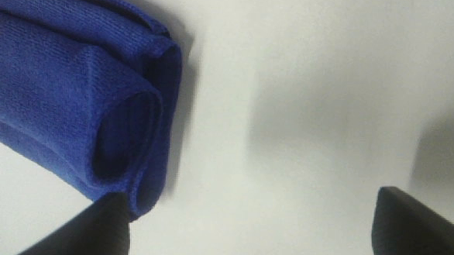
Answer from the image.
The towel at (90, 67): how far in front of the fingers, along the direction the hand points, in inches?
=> 1.9 inches from the fingertips.
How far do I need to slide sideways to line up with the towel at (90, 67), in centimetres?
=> 6.0 centimetres to the left, approximately.
